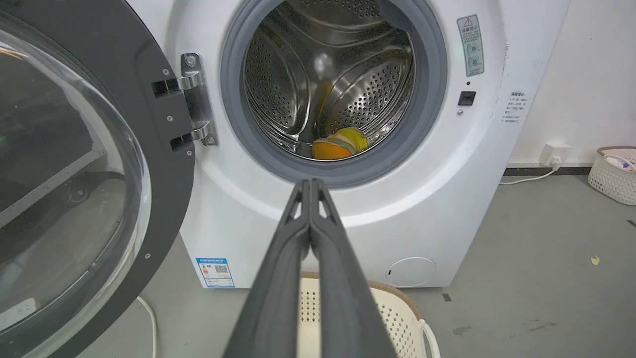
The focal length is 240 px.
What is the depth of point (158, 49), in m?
0.29
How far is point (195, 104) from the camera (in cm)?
37.4
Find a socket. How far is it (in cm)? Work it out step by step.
Position in the image: (555, 148)
Opposite edges: (549, 165), (560, 142)
Span in the image = sqrt((560 - 549)^2 + (165 - 142)^2) = 25 px
Real span ≈ 10.3 cm
Depth = focal length * real span / span in the image = 240 * 10.3 / 25 = 98.9 cm
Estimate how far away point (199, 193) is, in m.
0.44
